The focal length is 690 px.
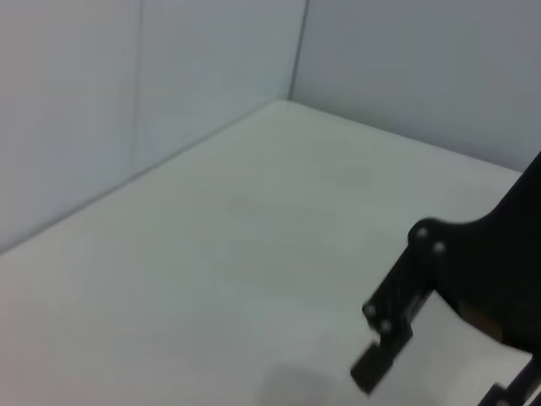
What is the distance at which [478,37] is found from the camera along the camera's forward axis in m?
0.849

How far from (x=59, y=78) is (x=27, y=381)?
0.725 ft

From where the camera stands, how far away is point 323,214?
2.211 ft

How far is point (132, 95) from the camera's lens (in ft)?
1.982

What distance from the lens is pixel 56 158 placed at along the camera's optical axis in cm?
53.8

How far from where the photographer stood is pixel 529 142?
34.23 inches

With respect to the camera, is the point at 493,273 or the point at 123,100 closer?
the point at 493,273

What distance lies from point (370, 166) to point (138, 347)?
423 millimetres

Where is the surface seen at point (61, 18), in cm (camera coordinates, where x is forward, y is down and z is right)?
(48.9, -12.9, -14.6)

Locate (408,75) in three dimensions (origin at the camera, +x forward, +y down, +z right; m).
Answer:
(0.896, -0.163, 0.176)

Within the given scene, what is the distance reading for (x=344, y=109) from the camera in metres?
0.946

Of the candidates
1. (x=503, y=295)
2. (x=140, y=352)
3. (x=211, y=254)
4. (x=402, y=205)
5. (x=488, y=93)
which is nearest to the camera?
(x=503, y=295)

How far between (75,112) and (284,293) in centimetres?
21.6

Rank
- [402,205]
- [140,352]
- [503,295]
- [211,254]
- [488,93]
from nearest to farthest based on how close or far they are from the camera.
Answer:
[503,295], [140,352], [211,254], [402,205], [488,93]

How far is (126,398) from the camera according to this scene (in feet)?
1.361

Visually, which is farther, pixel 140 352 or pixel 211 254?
pixel 211 254

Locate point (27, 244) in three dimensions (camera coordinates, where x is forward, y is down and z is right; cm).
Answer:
(53.5, 3.2, -18.9)

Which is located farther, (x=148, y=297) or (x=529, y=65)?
(x=529, y=65)

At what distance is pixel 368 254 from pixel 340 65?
38.0 centimetres

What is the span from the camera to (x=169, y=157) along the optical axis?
2.327 ft

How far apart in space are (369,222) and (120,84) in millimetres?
268

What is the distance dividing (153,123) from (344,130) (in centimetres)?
31.0

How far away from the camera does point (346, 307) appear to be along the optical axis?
0.543 m
